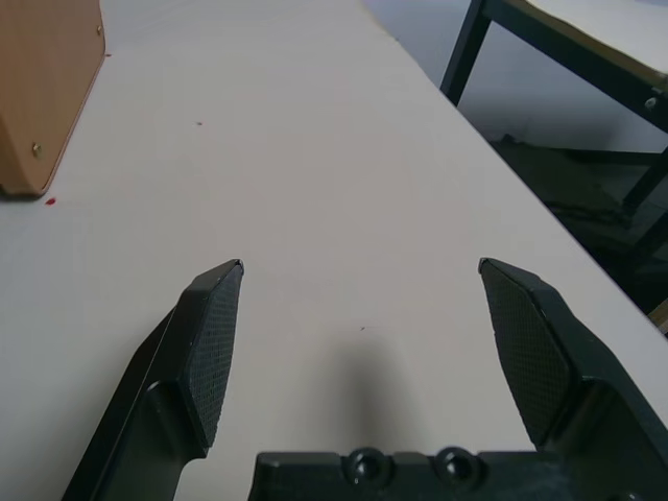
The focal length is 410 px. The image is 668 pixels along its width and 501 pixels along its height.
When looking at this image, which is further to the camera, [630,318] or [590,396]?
[630,318]

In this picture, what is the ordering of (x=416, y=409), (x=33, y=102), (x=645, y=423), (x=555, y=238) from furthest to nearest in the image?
(x=555, y=238) > (x=33, y=102) > (x=416, y=409) > (x=645, y=423)

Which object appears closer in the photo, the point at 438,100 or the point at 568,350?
the point at 568,350

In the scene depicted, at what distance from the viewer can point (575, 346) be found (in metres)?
0.071

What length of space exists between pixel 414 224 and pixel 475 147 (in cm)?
10.0

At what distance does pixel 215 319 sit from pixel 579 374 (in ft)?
0.218

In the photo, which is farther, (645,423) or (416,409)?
(416,409)

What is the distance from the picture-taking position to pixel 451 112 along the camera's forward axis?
300 millimetres

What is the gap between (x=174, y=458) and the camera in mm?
72

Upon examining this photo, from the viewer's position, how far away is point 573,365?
0.224 ft

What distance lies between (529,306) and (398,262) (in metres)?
0.101

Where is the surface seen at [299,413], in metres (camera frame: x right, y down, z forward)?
(-0.009, 0.052, 0.129)

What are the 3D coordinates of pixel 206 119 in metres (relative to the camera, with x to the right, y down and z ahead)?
(-0.073, -0.076, 0.244)

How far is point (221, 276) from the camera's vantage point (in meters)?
0.092

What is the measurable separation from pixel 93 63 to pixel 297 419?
26.2 cm

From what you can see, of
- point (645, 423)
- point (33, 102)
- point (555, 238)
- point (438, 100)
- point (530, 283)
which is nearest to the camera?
point (645, 423)

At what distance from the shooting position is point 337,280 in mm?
170

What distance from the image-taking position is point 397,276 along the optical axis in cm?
17.6

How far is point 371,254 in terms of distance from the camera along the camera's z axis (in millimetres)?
183

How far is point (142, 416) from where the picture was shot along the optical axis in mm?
63

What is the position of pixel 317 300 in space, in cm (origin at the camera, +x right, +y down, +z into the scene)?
(-0.4, 2.1, 16.1)

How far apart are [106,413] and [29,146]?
159 mm
